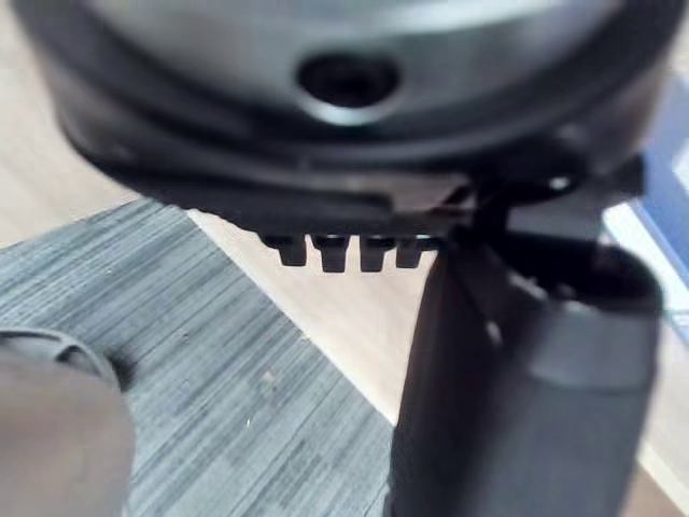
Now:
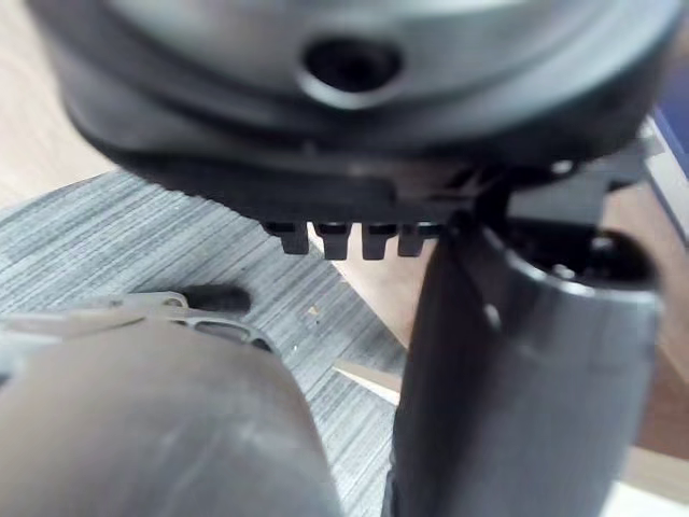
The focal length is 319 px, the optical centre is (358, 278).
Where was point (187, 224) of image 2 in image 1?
[121, 289]
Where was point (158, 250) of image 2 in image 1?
[86, 321]
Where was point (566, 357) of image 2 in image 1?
moved
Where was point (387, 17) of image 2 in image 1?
moved
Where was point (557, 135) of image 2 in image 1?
on the gripper
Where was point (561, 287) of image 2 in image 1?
moved
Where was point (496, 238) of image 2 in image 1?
on the gripper
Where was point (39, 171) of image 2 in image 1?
out of view
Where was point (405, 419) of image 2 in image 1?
on the gripper
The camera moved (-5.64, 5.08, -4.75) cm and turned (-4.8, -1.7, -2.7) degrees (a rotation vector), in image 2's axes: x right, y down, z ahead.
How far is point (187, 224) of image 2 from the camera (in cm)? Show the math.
In image 1: (121, 289)
Lens distortion: small
With the camera's turn undone = (121, 289) rotated by (4.8, 1.7, 2.7) degrees = (135, 252)
Parallax in x = 135 − 187 = -52 px
Pixels from centre = 135 − 358 = -223 px
Depth = (focal length × move right − pixels from centre × move ahead) / parallax = (319 × (-5.64) − (-223) × (-4.75)) / (-52) = (-1799.16 − 1059.25) / (-52) = -2858.41 / (-52) = 55.0 cm
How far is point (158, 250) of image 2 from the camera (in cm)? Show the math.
In image 1: (86, 321)
Lens distortion: small
With the camera's turn undone = (86, 321) rotated by (4.8, 1.7, 2.7) degrees = (102, 281)
Parallax in x = 102 − 158 = -56 px
Pixels from centre = 102 − 358 = -256 px
Depth = (focal length × move right − pixels from centre × move ahead) / parallax = (319 × (-5.64) − (-256) × (-4.75)) / (-56) = (-1799.16 − 1216) / (-56) = -3015.16 / (-56) = 53.8 cm
